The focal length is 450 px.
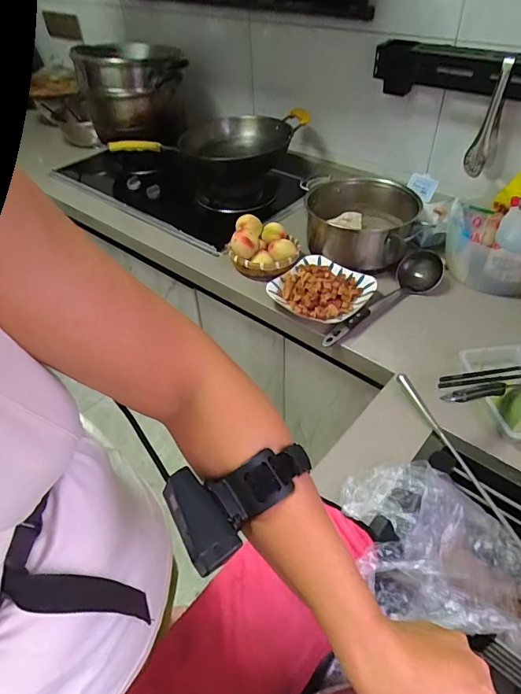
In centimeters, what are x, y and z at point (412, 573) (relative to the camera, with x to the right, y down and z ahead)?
(18.5, 27.5, 54.1)

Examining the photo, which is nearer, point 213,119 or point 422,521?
point 422,521

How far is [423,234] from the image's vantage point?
1042 mm

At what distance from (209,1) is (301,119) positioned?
23.01 inches

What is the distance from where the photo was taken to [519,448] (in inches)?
26.38

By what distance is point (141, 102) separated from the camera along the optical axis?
129.5cm

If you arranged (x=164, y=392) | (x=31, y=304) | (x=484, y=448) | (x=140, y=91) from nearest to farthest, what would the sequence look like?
(x=31, y=304) < (x=164, y=392) < (x=484, y=448) < (x=140, y=91)

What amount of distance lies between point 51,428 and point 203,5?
5.217ft

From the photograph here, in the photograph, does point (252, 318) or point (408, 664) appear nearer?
point (408, 664)

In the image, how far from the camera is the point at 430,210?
101.1 centimetres

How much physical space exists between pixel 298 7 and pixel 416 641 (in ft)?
4.60

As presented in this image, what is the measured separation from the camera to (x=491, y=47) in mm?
905

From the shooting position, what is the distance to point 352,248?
0.95m

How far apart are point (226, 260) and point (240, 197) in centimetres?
24.4

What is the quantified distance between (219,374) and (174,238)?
860 millimetres

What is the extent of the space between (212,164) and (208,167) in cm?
2.7

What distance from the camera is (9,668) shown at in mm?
287

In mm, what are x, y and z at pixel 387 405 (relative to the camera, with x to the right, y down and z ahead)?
(221, 102, 774)

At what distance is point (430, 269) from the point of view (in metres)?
0.97

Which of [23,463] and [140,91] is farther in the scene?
[140,91]

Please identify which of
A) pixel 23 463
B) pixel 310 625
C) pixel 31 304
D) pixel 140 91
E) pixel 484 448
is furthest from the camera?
pixel 140 91

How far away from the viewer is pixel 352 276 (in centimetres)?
93.9

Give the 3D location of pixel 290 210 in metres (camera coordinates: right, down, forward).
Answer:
(0.081, -0.376, 1.226)
